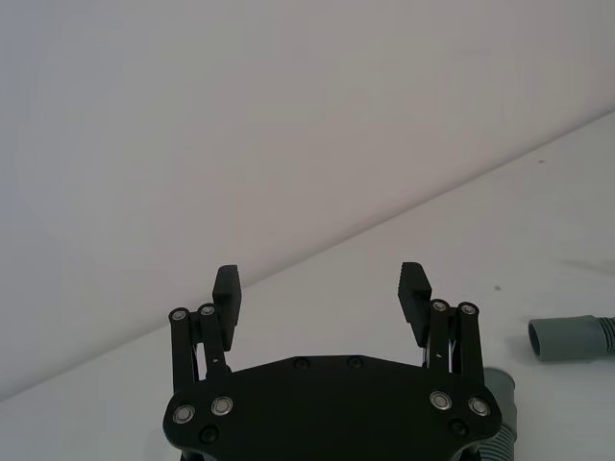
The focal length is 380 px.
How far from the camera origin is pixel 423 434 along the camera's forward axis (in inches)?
3.13

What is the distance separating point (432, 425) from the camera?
0.082 metres

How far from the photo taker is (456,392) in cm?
9.1

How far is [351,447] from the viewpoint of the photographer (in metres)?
0.078

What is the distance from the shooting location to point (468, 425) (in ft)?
0.272

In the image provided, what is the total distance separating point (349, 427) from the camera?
81mm

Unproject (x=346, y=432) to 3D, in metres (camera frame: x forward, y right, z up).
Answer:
(0.080, 0.009, -0.043)

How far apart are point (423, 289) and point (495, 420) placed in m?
0.061

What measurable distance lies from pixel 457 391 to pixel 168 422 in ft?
0.222

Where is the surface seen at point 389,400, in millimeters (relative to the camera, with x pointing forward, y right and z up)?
(87, 19, -39)

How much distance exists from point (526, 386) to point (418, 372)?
0.658ft

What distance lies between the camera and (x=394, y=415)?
0.084 meters

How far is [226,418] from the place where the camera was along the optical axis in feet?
0.273

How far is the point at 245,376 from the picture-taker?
0.093 metres

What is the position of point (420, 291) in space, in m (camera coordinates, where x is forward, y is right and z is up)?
(0.142, 0.043, -0.022)
